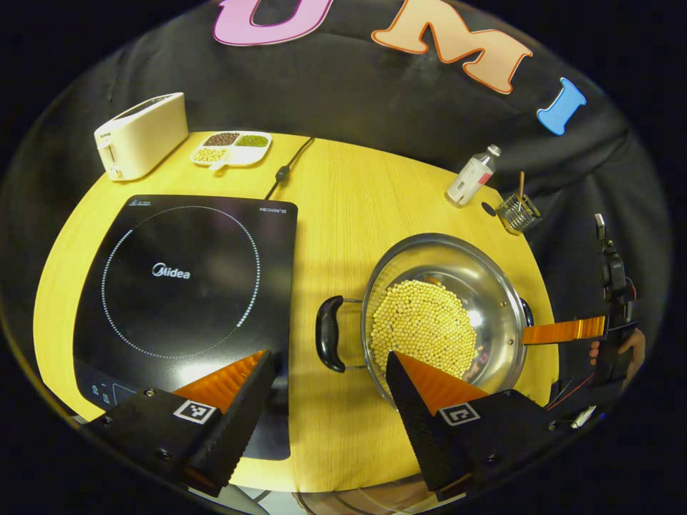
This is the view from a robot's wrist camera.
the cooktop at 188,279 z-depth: 0.18 m
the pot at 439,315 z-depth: 0.28 m
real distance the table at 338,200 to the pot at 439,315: 0.25 m
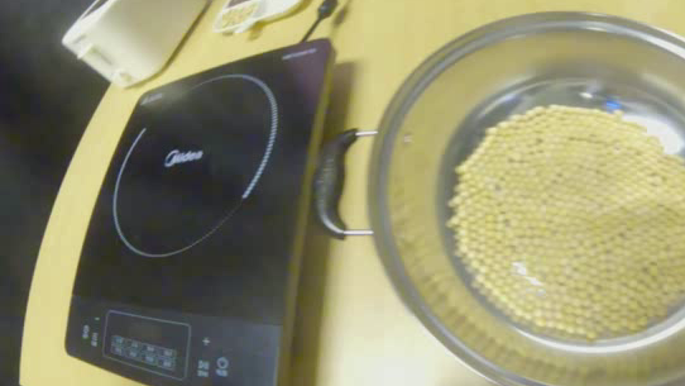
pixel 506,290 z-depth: 0.24 m
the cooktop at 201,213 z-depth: 0.32 m
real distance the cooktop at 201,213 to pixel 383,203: 0.16 m
